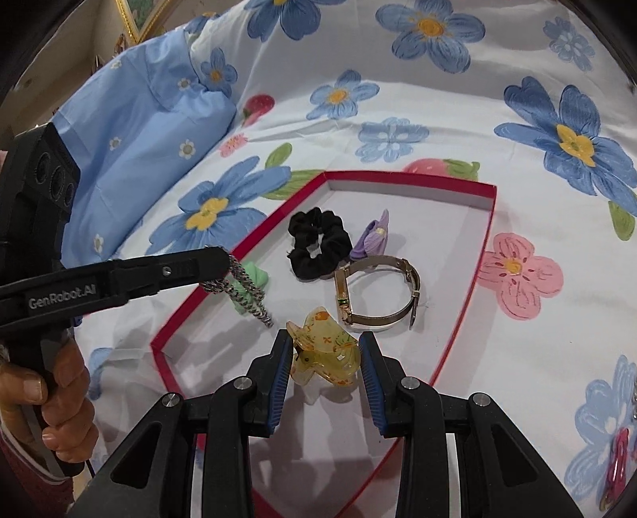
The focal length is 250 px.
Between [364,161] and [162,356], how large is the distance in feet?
1.129

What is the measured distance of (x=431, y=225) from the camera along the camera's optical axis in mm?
202

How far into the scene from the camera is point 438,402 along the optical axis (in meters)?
0.064

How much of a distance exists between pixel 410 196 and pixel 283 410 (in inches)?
8.97

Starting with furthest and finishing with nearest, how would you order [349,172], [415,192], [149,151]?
[149,151], [349,172], [415,192]

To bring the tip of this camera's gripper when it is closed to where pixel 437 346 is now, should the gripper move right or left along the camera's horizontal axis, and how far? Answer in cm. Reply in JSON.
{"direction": "right", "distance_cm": 6.8}

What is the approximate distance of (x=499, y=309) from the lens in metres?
0.133

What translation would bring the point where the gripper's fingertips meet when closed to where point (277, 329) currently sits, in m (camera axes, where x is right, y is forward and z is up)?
(-0.037, 0.057, -0.007)

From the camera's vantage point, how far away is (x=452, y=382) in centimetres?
11.7

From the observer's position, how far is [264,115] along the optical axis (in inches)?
18.79

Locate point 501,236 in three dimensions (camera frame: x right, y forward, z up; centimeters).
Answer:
(15.1, 16.7, 3.2)

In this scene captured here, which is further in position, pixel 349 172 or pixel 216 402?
pixel 349 172

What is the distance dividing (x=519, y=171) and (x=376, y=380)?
27.2 centimetres

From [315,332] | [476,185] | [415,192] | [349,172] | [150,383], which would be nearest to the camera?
[315,332]

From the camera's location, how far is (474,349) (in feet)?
0.407

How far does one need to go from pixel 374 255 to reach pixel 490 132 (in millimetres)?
270

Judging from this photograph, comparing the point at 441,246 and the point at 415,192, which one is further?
the point at 415,192

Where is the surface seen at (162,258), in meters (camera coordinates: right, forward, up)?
(-0.077, 0.099, 0.007)

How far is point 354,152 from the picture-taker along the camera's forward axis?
1.099ft

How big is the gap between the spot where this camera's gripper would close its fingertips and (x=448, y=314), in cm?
8.3

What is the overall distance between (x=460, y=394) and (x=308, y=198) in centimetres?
25.8

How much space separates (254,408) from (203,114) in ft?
2.208

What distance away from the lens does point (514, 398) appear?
95 millimetres

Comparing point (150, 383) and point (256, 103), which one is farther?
point (256, 103)

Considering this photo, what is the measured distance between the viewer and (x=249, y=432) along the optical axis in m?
0.064

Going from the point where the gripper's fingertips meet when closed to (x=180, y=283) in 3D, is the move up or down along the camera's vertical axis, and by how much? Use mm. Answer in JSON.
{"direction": "up", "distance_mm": 32}

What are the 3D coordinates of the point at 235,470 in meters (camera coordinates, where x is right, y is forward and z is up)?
(-0.022, 0.043, -0.048)
